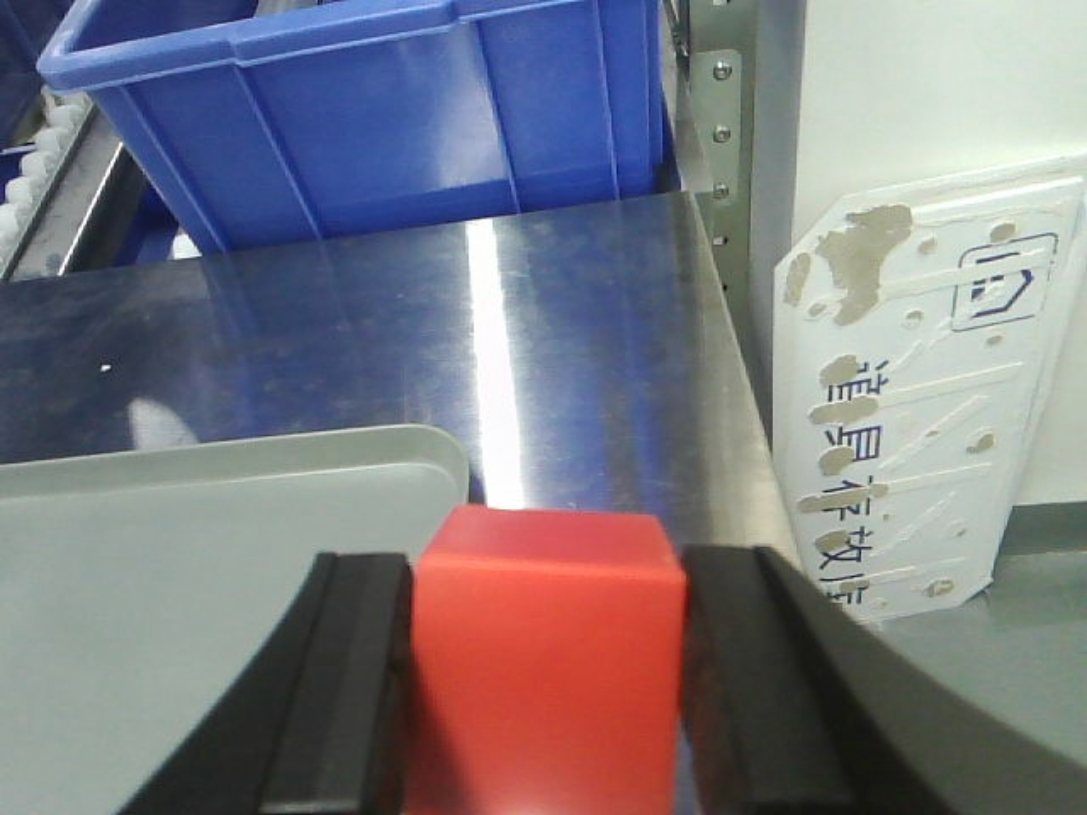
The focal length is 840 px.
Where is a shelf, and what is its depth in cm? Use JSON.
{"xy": [26, 191], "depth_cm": 65.8}
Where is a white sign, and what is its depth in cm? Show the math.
Position in the image: (918, 391)
Opposite edges: (777, 387), (1043, 387)
Apparent span = 1043 - 777 = 266 px
Real span: about 30.9 cm
Distance = focal length * real span / apparent span = 840 * 30.9 / 266 = 97.6 cm
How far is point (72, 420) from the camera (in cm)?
45.7
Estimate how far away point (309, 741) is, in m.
0.08
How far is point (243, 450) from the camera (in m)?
0.39
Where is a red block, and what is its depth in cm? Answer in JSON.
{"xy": [547, 637], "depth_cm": 10.2}
